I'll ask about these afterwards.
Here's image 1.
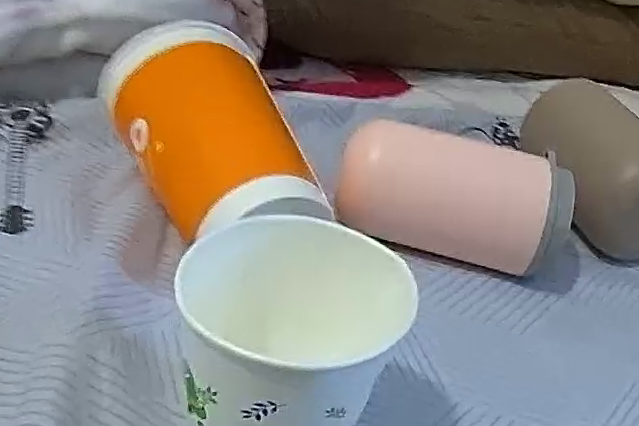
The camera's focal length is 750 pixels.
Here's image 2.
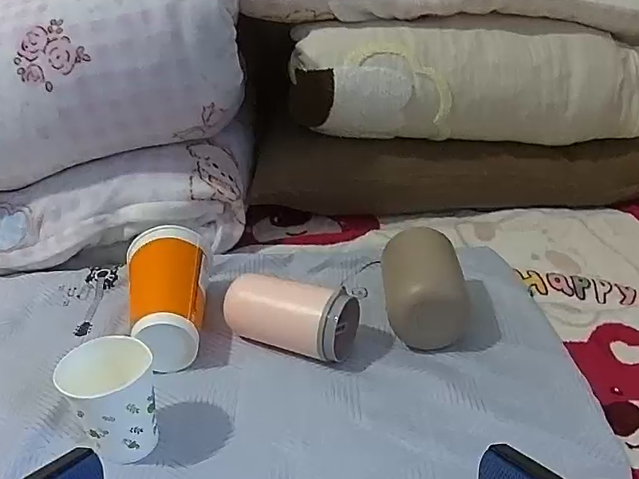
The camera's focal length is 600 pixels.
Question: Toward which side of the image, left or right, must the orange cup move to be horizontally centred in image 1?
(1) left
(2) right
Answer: (2)

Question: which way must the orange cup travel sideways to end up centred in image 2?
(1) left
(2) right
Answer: (2)

